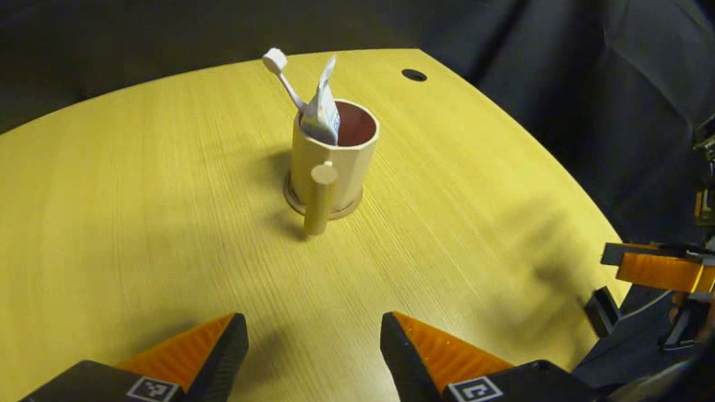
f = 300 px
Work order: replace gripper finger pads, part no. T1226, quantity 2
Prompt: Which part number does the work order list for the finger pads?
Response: The work order lists part number T1226.

Prompt: Is the distance from the camera to the point at (134, 371) smaller than the distance from the camera to the point at (115, 35)? (Y/N)
Response: Y

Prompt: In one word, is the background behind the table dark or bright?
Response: Dark

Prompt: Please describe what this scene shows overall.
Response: A mug holding a toothbrush and what looks like a tube stands on a yellowish wood-grain table with a curved edge. Two black and orange gripper fingers reach in from the bottom, and another similar device is partly visible at the right. Dark fabric surrounds the table.

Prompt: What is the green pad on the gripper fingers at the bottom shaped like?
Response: The pads are orange, not green, and roughly triangular.

Prompt: Could you estimate how far the single worktop at (112, 221) is from the camera? Tell me briefly.
Response: 9.5 in.

